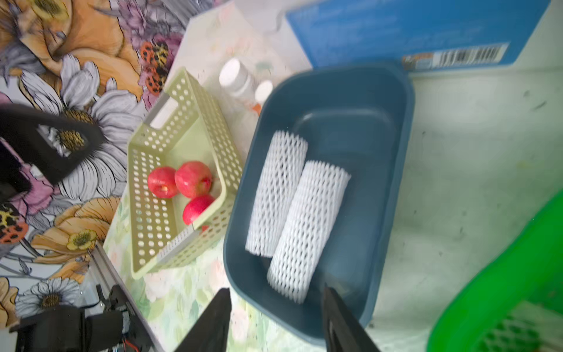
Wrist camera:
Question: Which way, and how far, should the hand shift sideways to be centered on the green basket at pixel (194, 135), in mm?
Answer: left: 188

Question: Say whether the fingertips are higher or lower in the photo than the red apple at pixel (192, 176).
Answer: Lower.

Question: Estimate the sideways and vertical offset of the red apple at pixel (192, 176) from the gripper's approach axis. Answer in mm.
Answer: left: 144, down: 51

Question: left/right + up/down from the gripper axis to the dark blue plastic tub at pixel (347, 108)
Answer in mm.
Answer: right: 89, up: 56

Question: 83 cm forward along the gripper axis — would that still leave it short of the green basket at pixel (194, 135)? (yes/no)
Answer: No.

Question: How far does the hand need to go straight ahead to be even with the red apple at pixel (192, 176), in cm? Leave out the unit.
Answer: 23.9

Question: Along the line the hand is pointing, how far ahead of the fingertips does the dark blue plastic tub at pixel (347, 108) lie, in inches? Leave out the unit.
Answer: 8.2

